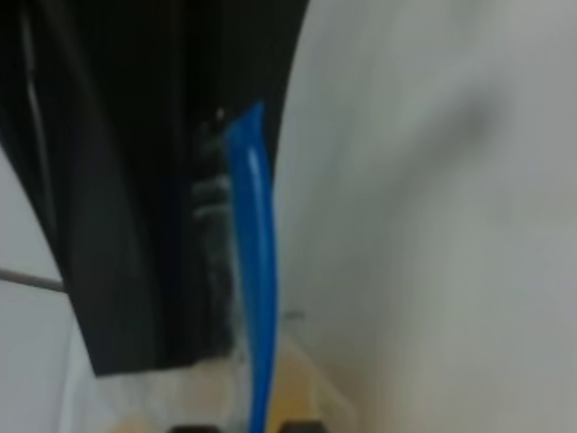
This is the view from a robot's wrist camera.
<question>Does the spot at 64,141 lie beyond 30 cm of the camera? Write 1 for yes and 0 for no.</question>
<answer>0</answer>
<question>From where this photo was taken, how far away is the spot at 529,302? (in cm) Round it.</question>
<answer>approx. 25 cm</answer>
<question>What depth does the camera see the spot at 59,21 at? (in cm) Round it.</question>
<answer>approx. 12 cm</answer>
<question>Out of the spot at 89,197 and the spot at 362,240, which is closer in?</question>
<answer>the spot at 89,197</answer>
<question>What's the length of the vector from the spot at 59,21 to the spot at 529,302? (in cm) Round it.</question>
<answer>approx. 16 cm</answer>
